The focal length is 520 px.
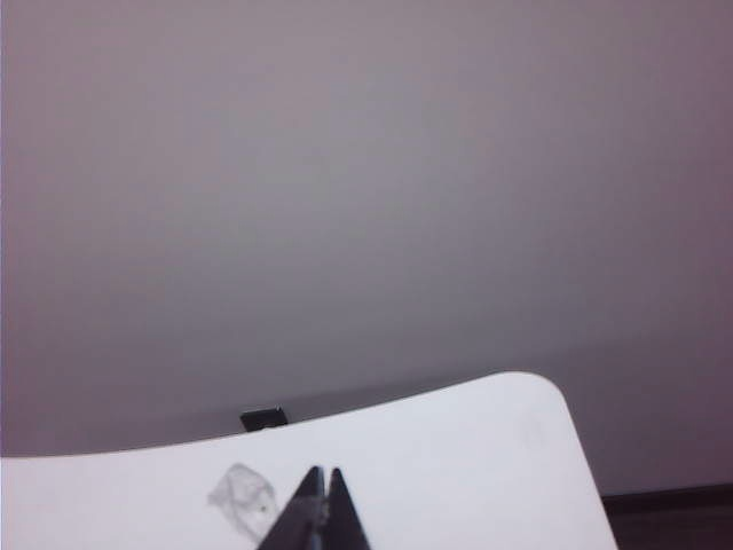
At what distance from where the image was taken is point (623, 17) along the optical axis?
0.629m

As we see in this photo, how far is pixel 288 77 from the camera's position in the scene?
692mm

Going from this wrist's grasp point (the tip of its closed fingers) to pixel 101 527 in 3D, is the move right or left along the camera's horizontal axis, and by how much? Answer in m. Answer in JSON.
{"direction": "left", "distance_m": 0.254}

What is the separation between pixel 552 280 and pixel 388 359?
319 millimetres

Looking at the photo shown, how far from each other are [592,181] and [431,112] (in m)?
0.252

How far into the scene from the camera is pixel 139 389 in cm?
103.0

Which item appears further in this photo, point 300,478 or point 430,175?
point 430,175

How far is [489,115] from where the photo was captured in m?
0.703

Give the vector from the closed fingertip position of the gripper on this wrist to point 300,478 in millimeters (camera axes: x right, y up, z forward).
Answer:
(-60, -157, 398)

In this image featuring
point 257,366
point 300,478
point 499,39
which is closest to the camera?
point 300,478

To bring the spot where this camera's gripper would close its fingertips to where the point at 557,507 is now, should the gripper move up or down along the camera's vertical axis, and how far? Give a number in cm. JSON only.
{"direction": "down", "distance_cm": 14.0}

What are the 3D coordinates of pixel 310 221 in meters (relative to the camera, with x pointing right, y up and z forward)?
(-0.097, 0.080, 0.809)

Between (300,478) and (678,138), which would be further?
(678,138)

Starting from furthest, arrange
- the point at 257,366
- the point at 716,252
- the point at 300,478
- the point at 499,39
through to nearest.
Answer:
the point at 257,366
the point at 716,252
the point at 499,39
the point at 300,478

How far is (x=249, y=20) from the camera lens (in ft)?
2.154

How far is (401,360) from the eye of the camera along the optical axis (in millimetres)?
953

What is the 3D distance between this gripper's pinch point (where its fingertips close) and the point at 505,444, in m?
0.405

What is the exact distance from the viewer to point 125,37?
0.675 metres

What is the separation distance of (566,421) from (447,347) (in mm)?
469

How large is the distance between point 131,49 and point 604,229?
70.7cm

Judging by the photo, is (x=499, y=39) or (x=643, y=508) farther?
(x=643, y=508)

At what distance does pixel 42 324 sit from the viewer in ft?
3.121

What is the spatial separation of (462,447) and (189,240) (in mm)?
564

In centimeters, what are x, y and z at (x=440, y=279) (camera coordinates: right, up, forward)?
(11.0, -0.9, 85.2)

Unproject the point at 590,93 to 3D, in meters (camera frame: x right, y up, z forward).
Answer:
(0.282, 0.233, 0.679)

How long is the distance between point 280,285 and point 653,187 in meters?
0.588

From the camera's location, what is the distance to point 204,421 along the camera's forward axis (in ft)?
3.516
